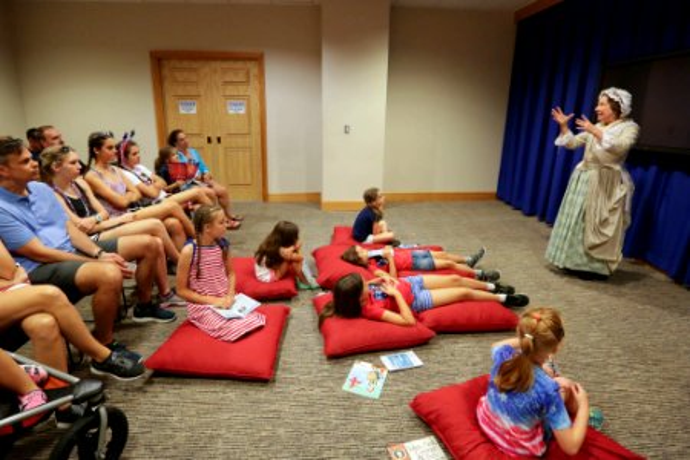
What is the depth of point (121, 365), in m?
2.04
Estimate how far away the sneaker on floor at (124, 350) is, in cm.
217.9
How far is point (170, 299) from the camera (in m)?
2.83
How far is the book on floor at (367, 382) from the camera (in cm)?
208.2
